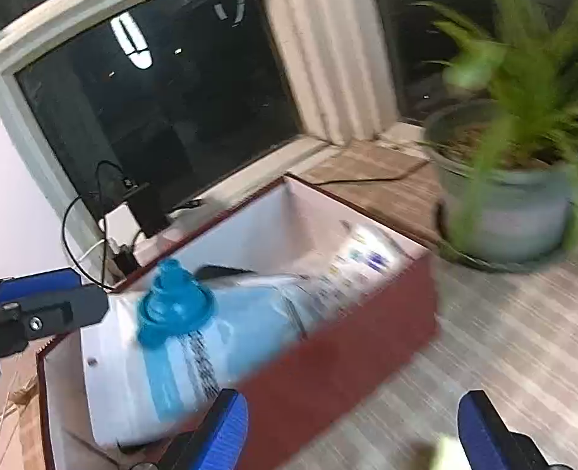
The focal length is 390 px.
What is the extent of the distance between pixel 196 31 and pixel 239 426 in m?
0.53

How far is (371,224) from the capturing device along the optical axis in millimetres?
286

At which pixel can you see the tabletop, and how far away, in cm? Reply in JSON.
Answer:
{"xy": [571, 361], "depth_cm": 23.0}

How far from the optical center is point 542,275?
303 mm

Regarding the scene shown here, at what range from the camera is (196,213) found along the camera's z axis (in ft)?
1.71

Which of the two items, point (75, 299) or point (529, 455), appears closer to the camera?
point (529, 455)

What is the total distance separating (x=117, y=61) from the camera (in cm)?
44.3

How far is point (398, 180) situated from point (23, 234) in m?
0.48

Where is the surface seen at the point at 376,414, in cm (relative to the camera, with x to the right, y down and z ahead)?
(6.3, 13.3, 26.1)

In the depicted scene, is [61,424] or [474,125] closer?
[61,424]

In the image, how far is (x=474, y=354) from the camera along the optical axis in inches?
10.65

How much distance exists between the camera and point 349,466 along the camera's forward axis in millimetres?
237

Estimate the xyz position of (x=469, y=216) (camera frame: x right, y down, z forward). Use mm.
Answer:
(102, -13, 206)

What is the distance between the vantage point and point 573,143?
0.23 m

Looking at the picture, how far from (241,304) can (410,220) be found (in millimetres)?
225

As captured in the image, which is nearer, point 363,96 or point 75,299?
point 75,299

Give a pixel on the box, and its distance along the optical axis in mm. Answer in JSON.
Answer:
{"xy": [349, 354], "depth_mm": 237}

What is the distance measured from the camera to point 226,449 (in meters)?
0.09

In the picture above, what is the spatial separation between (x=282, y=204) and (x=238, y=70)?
10.75 inches
